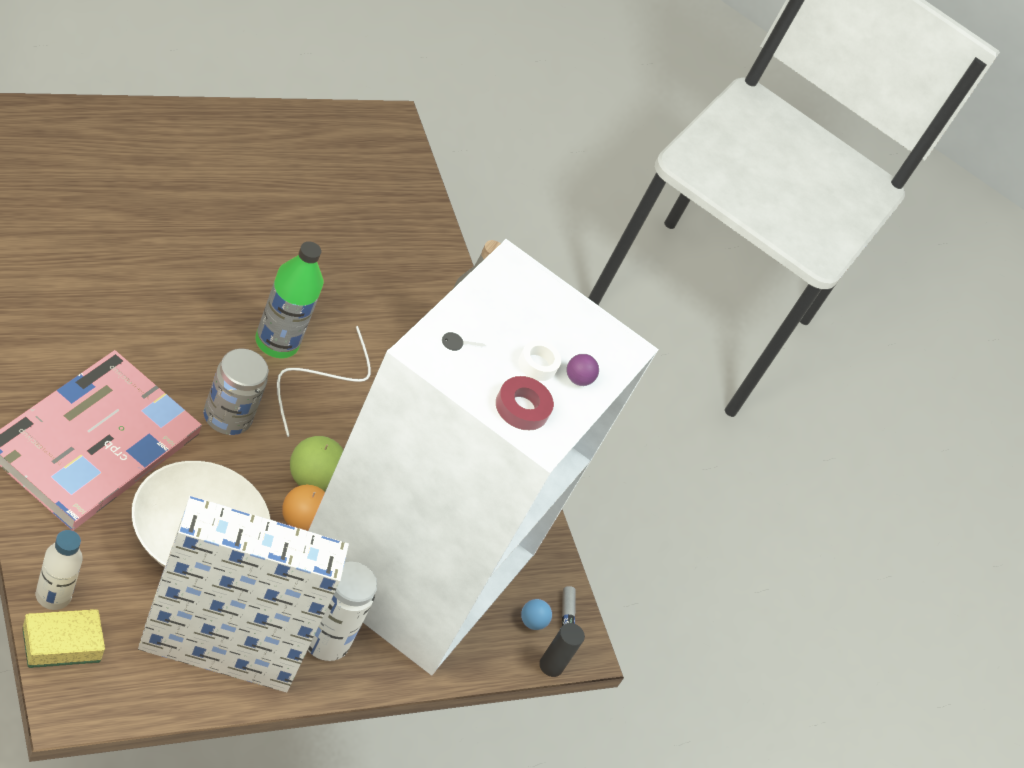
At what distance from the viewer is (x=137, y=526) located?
2528 millimetres

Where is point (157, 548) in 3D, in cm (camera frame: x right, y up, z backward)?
(-47.1, -21.9, -255.6)

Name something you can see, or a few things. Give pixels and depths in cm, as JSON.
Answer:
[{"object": "book", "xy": [94, 439], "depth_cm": 261.4}, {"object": "bottle", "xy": [291, 303], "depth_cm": 274.3}]

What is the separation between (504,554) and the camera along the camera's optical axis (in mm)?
2440

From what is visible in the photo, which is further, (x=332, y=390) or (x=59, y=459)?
(x=332, y=390)

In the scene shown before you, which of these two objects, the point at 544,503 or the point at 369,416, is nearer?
the point at 369,416

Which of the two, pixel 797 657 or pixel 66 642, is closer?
pixel 66 642

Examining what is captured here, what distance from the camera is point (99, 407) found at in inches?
104.30

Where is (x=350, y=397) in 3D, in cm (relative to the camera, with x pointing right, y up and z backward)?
(-23.8, -2.0, -283.4)

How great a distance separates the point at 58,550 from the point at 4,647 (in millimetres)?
954

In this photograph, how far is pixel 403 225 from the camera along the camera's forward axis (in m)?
3.09

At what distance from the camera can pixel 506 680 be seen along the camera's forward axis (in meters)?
2.62

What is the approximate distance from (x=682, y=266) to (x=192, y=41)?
47.80 inches

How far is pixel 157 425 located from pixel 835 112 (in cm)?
271.6

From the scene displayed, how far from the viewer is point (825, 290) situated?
4297 mm

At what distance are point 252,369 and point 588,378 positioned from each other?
1.863 ft

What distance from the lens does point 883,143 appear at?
4.90 meters

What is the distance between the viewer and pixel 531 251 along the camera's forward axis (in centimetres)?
424.8
